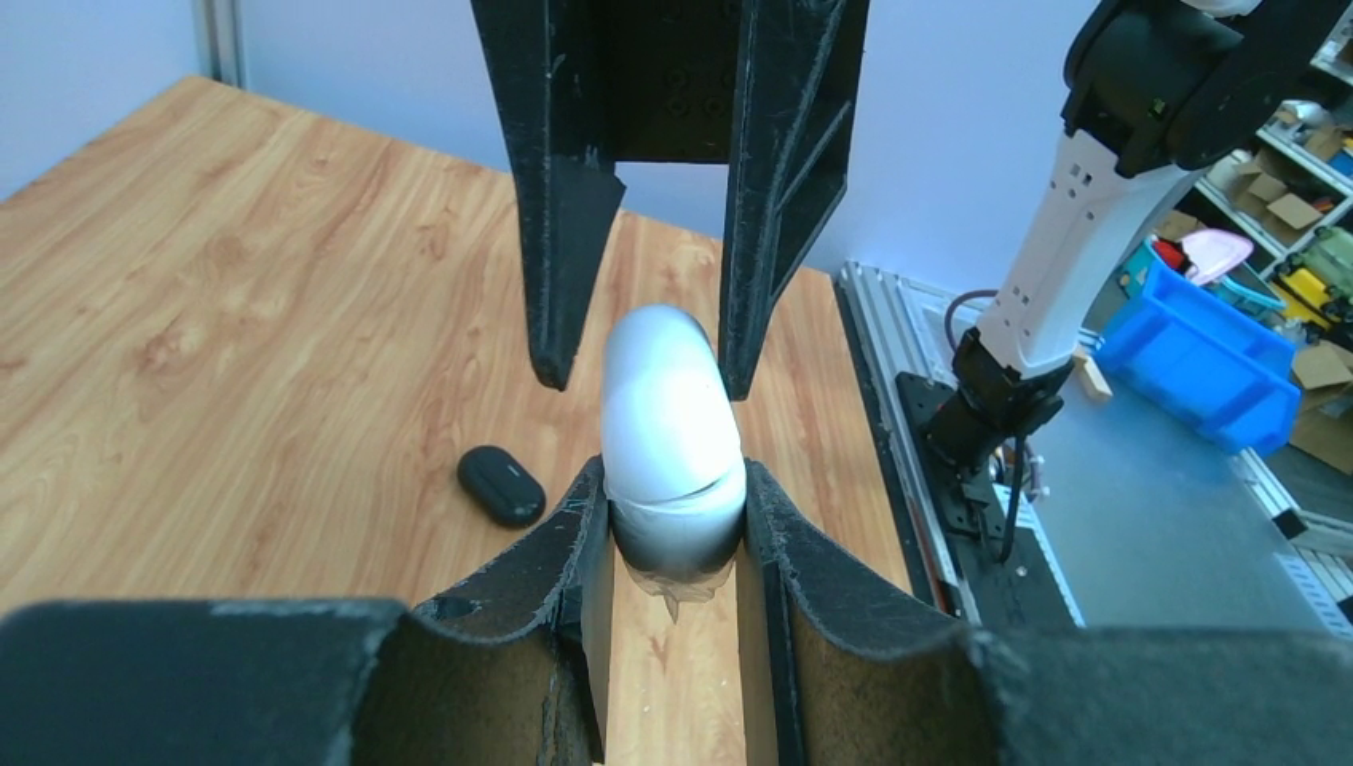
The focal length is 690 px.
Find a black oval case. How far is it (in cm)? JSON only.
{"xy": [495, 479], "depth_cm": 44.4}
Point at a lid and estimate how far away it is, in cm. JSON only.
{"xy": [1219, 248], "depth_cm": 334.0}
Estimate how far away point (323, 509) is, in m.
0.414
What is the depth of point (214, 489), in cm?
39.9
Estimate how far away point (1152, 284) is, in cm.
91.5
